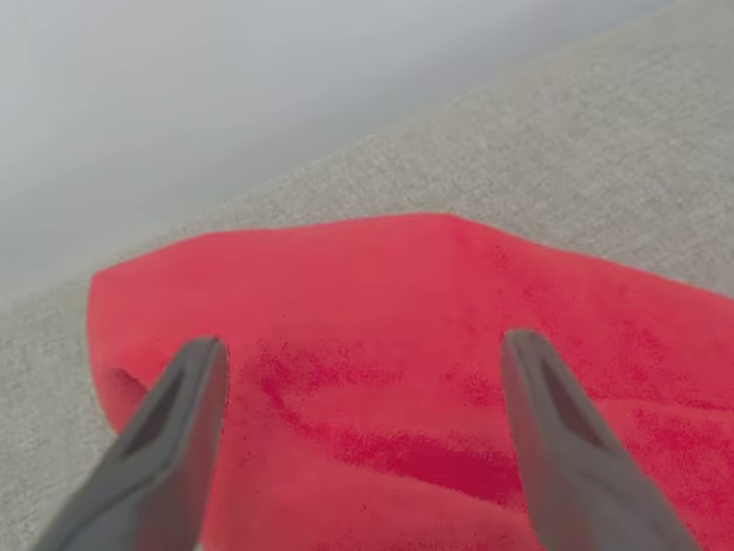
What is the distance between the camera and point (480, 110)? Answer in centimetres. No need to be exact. In camera coordinates, point (480, 110) has a depth of 28 centimetres.
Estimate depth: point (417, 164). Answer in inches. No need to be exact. From the viewpoint of this photo, point (417, 164) is 11 inches away.
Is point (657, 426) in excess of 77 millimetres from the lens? Yes.
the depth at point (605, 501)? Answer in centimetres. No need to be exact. Along the camera's viewing axis, point (605, 501) is 7 centimetres out.
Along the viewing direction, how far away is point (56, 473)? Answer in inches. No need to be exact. From the lens, point (56, 473) is about 9 inches away.
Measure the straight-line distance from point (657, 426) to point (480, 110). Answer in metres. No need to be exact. A straight line from point (657, 426) to point (480, 110) would be 0.15 metres long.
